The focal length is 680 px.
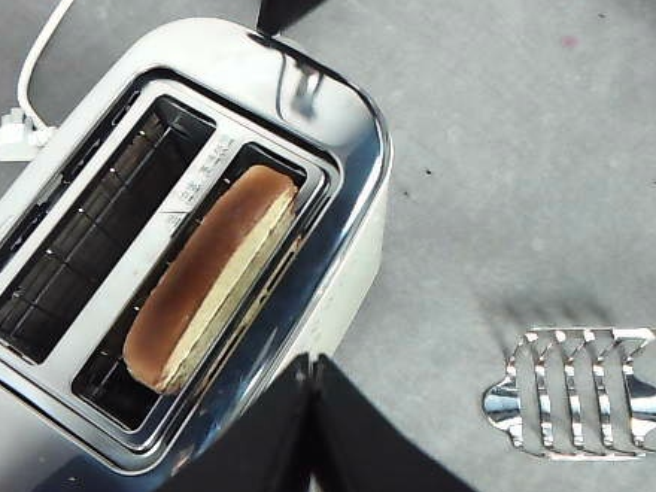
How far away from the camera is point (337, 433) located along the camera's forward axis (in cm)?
9.7

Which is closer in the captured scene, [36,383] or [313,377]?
[313,377]

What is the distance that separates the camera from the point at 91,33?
567 mm

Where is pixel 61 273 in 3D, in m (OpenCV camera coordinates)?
(-0.136, 0.014, 0.344)

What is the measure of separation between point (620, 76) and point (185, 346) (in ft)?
1.397

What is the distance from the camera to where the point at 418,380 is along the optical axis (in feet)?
1.529

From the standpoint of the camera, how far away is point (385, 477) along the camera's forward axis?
3.32 inches

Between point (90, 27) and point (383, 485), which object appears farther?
point (90, 27)

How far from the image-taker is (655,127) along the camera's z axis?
522 millimetres

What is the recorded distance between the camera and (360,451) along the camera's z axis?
3.60 inches

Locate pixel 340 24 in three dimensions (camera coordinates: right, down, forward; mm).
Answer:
(10, -183, 559)

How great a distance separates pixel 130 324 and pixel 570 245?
1.065ft

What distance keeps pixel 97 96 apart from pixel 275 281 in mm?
137

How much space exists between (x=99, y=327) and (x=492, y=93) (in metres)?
0.364

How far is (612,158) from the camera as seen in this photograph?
51.4cm

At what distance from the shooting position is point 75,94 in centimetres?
54.7

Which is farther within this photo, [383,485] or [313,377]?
[313,377]
